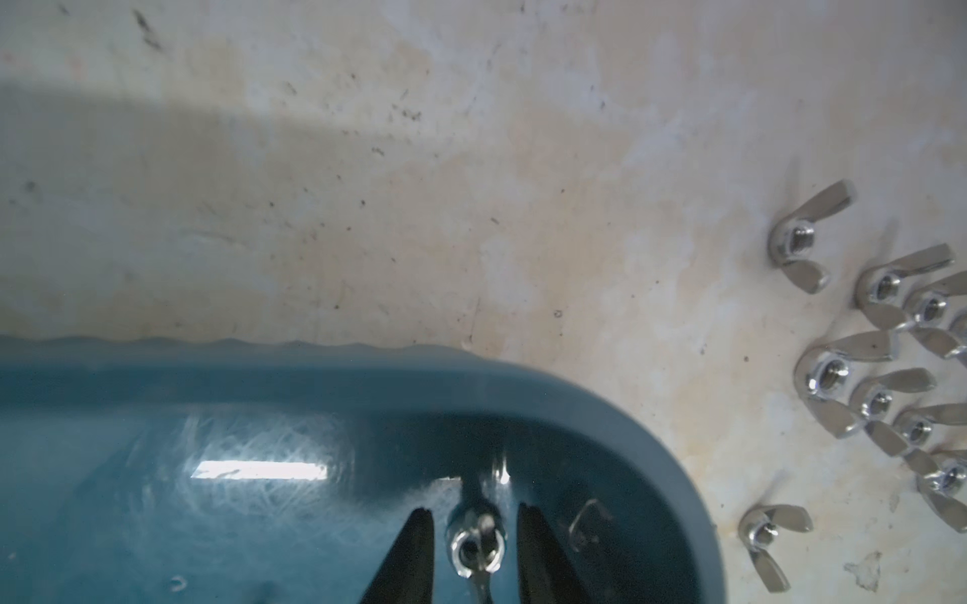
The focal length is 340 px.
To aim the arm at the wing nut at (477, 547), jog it 1 centimeter to the left and 2 centimeters down.
